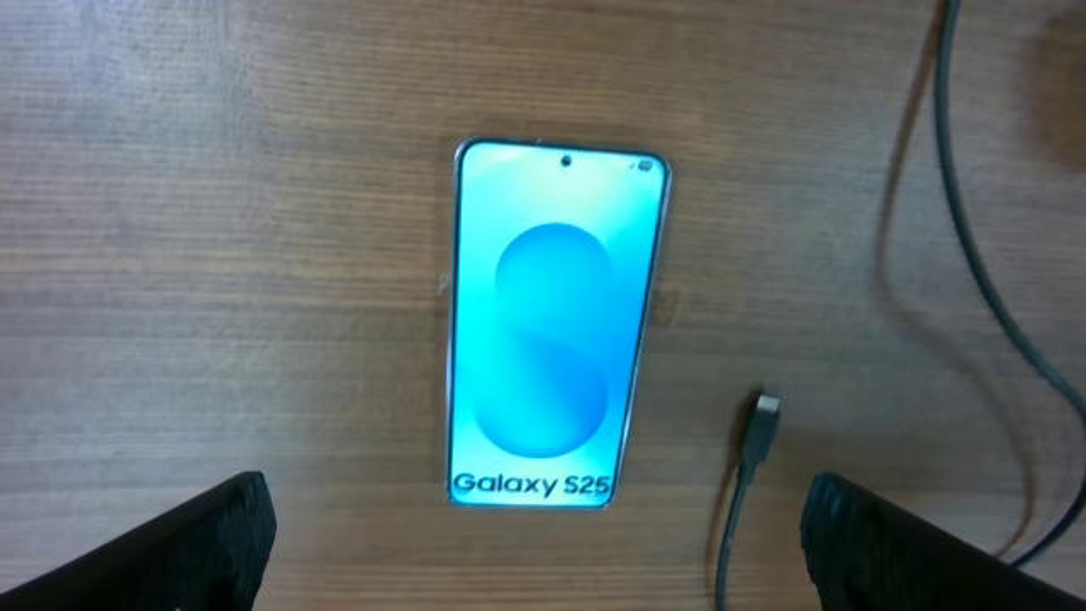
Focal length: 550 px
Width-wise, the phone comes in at 7.0 centimeters.
